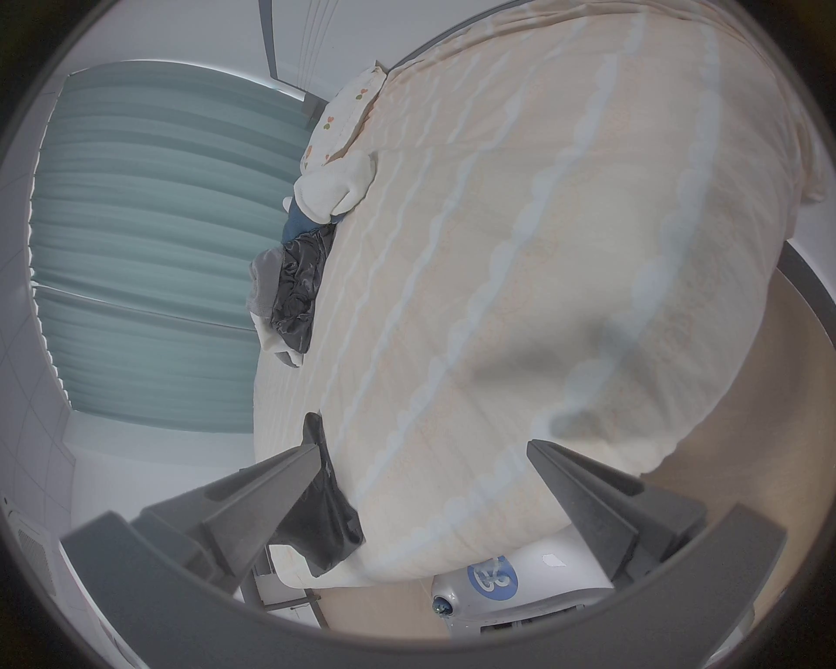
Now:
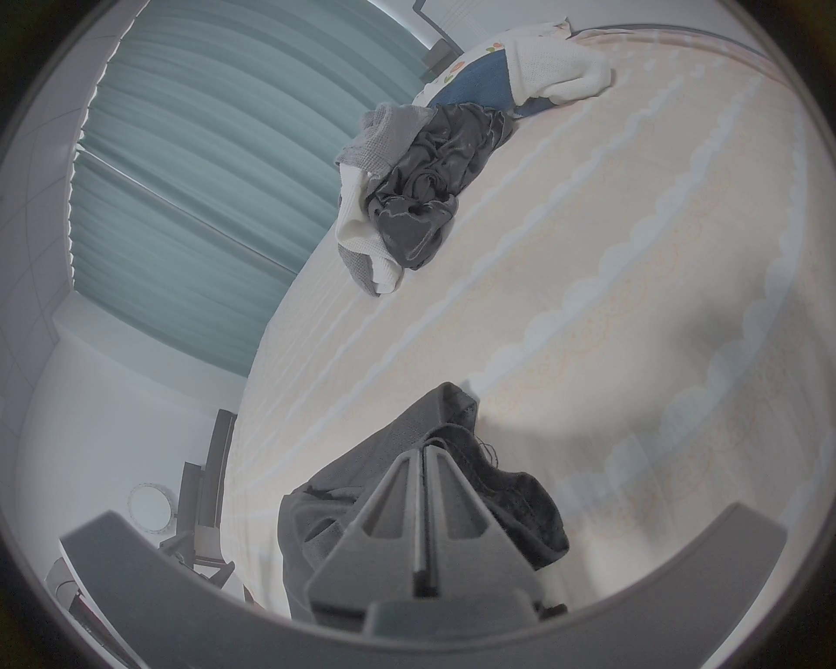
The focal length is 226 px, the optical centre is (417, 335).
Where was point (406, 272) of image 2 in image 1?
[303, 355]
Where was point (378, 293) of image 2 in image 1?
[297, 366]
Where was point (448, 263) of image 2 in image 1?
[313, 351]
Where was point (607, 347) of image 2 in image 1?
[337, 393]
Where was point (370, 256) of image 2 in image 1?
[286, 351]
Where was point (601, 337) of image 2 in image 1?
[336, 389]
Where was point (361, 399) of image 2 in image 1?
[301, 424]
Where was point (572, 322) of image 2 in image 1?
[332, 383]
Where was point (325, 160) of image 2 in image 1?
[253, 231]
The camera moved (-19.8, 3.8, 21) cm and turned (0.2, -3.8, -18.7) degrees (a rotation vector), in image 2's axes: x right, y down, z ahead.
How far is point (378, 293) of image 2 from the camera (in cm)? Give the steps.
Same point in image 1: (297, 366)
Lens distortion: too large to triangulate
Estimated depth ≈ 27.6 cm
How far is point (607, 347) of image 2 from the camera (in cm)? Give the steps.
Same point in image 1: (337, 393)
Lens distortion: too large to triangulate
Estimated depth ≈ 8.7 cm
